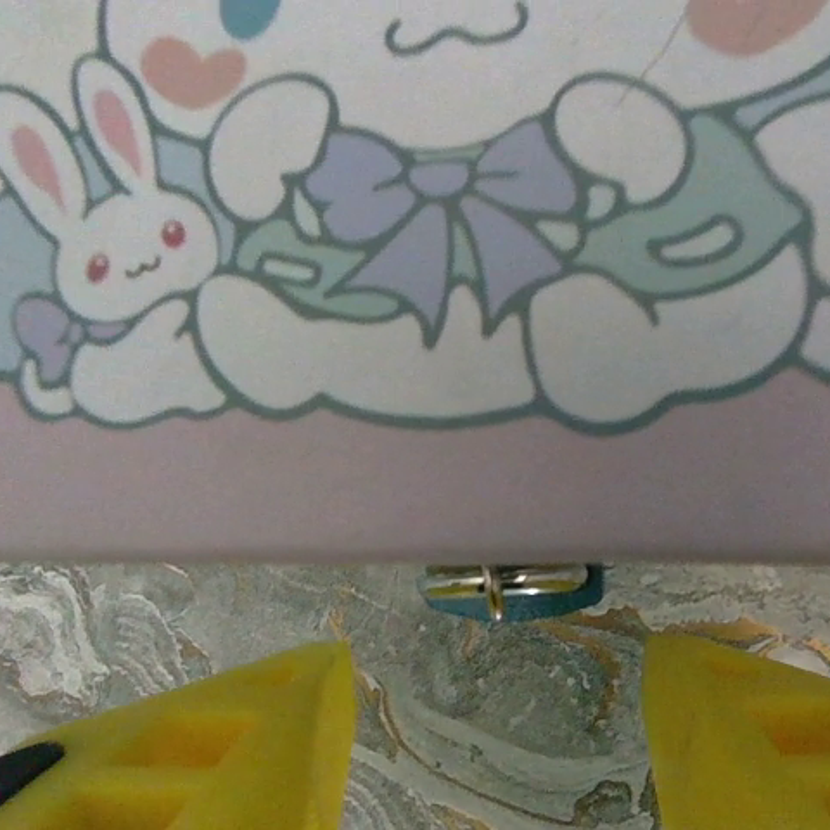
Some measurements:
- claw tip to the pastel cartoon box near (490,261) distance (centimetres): 6.5
